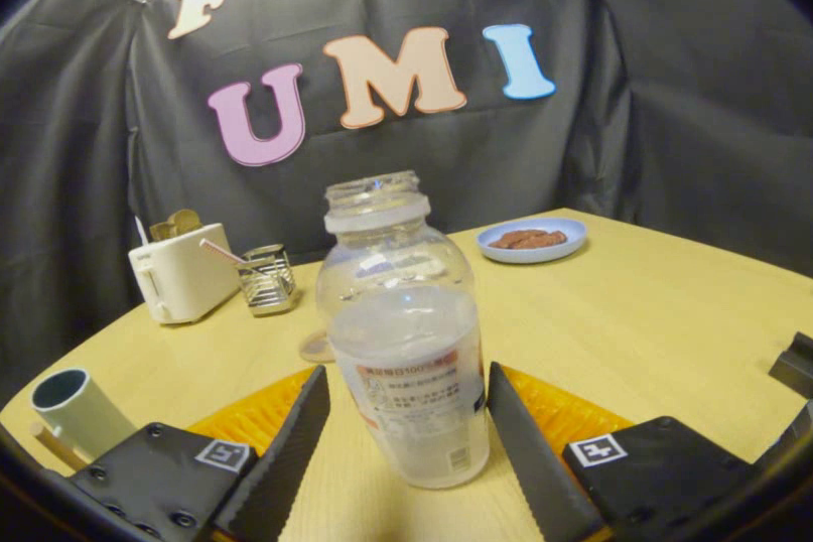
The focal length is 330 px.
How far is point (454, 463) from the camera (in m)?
0.13
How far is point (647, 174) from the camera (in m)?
0.83
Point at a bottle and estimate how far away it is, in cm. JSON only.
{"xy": [395, 278], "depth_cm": 11.3}
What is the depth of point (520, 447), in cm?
8.8
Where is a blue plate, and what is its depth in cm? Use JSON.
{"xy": [543, 223], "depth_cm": 61.7}
